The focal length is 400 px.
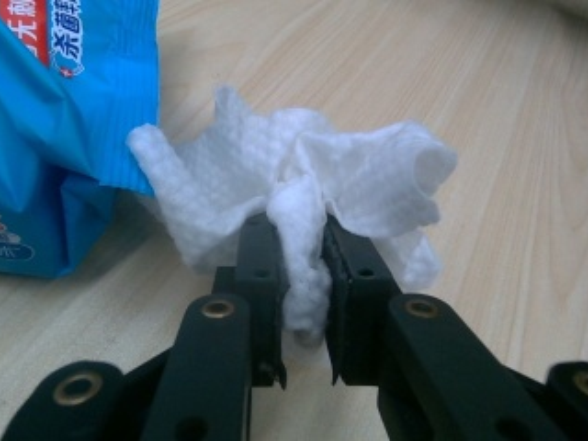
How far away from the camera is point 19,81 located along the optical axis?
76 millimetres

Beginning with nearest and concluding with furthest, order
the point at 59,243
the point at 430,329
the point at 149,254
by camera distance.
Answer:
the point at 430,329 < the point at 59,243 < the point at 149,254

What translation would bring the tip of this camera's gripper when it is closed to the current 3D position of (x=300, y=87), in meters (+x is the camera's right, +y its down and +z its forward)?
(0.003, -0.067, 0.066)

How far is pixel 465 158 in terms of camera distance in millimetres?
187

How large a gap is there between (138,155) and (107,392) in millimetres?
48

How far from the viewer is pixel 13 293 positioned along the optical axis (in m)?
0.100

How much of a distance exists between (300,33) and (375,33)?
0.047 meters

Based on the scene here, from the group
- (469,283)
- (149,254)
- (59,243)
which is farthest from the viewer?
(469,283)

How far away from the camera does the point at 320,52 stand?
19.7 cm

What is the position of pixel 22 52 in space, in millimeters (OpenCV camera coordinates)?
(-54, -33, 74)

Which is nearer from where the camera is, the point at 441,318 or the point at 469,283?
the point at 441,318

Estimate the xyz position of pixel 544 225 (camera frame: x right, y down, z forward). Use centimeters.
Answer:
(10.7, 0.2, 17.9)

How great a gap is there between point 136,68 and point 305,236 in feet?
0.214

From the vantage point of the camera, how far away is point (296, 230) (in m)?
0.090

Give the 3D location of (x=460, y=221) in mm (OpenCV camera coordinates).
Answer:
(66, 0, 165)

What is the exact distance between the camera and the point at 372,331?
77 mm

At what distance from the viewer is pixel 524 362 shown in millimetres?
139

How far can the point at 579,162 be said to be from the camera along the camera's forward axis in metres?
0.212

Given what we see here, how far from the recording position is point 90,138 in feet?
0.272

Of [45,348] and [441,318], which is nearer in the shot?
[441,318]

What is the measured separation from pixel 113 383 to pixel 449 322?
0.053m

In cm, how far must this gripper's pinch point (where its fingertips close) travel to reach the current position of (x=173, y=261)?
3.7

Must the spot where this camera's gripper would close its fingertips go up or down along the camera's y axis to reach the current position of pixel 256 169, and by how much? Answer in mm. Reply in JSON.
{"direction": "up", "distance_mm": 20}

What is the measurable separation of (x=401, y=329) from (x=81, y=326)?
8.3 cm

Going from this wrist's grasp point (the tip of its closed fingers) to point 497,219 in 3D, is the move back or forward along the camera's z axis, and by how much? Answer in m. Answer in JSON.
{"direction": "forward", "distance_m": 0.058}

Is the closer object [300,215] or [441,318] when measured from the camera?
[441,318]

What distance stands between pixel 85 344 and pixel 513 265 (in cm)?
15.3
